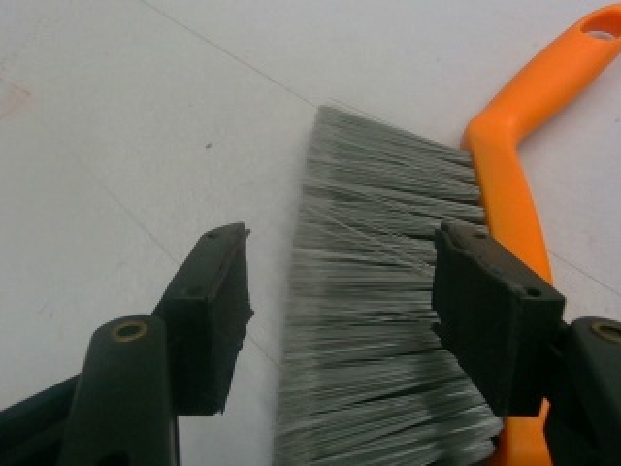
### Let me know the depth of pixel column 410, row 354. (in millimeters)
134 mm.

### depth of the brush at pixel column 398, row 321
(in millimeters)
141 mm.

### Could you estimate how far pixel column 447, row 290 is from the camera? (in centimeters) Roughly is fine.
9 cm.

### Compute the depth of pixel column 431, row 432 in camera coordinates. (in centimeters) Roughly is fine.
12 cm.

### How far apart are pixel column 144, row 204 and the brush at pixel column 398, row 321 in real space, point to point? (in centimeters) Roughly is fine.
11 cm.

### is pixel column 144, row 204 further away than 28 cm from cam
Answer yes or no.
No.

